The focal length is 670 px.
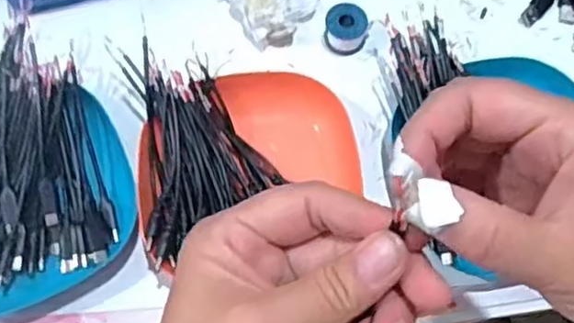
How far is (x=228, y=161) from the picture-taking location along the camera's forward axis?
0.433 meters

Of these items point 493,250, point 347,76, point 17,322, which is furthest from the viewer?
point 347,76

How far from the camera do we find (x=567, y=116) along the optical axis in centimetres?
22.0

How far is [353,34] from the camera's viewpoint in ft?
1.548

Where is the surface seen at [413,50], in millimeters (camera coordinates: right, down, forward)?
(85, -75, 440)

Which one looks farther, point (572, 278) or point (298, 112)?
point (298, 112)

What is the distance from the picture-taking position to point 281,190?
25.0 centimetres

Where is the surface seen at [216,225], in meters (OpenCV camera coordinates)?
(-0.026, 0.023, 0.250)

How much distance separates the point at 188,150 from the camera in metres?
0.429

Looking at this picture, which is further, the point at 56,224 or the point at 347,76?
the point at 347,76

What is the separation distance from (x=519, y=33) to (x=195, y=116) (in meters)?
0.250

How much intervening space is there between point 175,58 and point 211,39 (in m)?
0.058

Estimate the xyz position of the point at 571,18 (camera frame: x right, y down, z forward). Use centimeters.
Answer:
(21.5, -10.8, 48.5)

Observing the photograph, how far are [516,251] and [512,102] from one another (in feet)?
0.167

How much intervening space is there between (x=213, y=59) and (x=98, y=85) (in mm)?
84

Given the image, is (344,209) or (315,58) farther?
(315,58)

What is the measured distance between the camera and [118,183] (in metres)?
0.442

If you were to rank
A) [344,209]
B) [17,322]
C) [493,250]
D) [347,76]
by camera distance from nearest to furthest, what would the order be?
1. [493,250]
2. [344,209]
3. [17,322]
4. [347,76]

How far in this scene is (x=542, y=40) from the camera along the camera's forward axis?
1.604 ft

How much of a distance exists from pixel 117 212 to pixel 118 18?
0.149 metres

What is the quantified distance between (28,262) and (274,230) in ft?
0.782

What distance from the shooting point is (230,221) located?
0.816ft

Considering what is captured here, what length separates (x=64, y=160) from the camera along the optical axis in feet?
1.445
